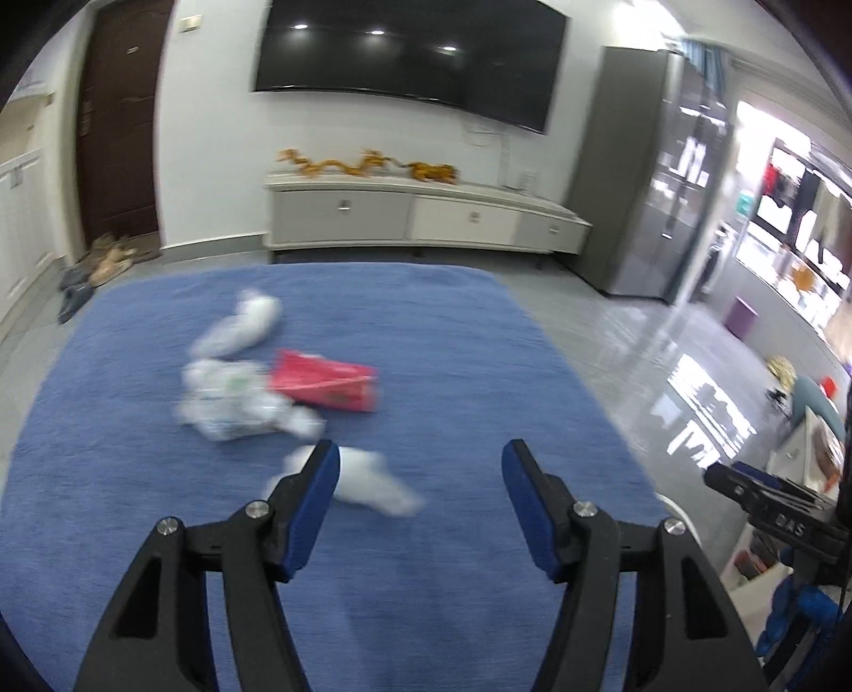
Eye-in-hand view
the white paper wad @ 250,324 or the low white cabinet @ 416,218 farther away ... low white cabinet
camera range to the red packet @ 325,384 (centimetres) ... 21
distance from the low white cabinet @ 416,218 to the white paper wad @ 250,324 (centimetres) ... 129
the red packet @ 325,384 width (centimetres) ... 3
distance from camera to the white tissue @ 372,479 (centimetres) ... 18
